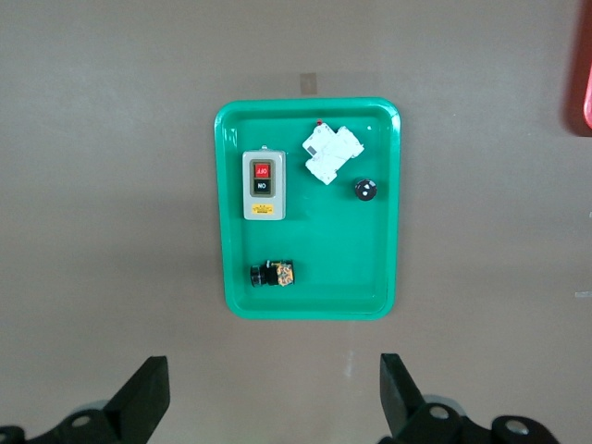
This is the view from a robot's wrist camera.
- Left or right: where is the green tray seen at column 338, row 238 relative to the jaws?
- right
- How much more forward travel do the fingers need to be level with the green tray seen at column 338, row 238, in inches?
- Roughly 15.8 in.
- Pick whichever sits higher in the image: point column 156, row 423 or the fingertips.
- The fingertips.
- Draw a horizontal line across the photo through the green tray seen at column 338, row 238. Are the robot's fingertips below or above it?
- Below.
